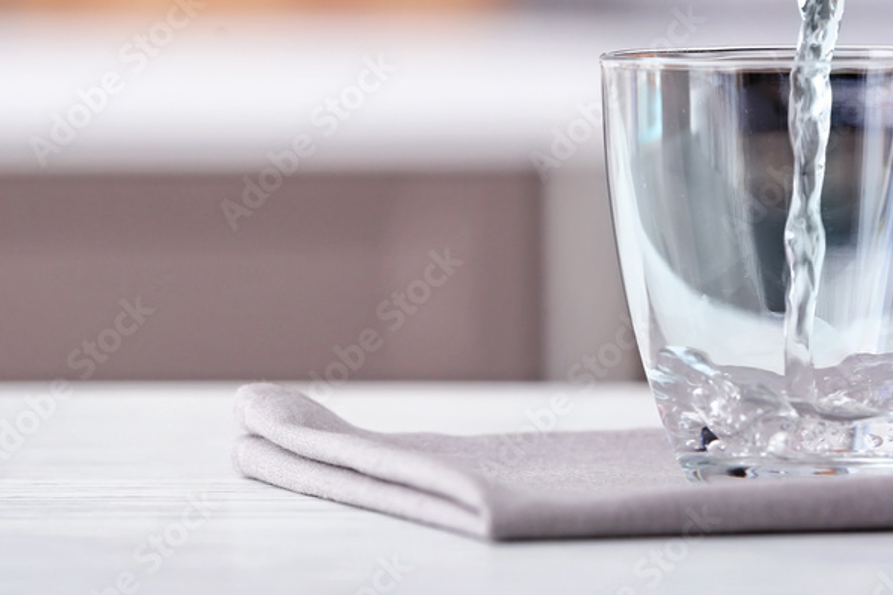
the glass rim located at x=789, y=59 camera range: 0.635 m
